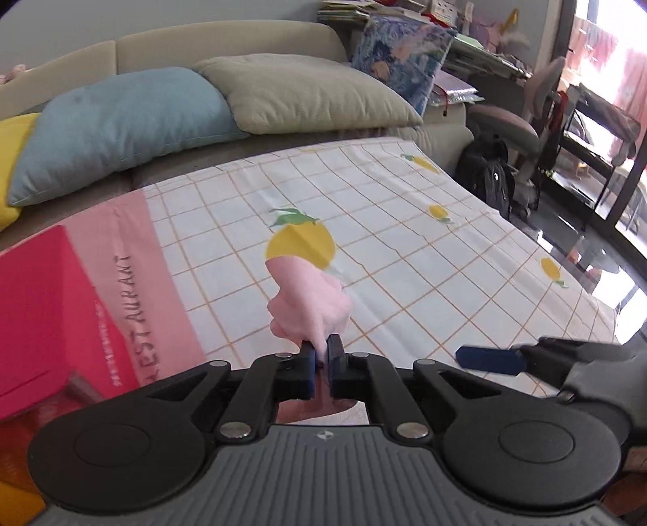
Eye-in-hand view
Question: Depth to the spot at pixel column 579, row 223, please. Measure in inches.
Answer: About 55.7 in.

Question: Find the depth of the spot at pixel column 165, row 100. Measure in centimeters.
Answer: About 38.6 cm.

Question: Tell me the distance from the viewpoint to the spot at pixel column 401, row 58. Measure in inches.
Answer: About 26.2 in.

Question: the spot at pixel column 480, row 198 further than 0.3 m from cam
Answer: Yes.

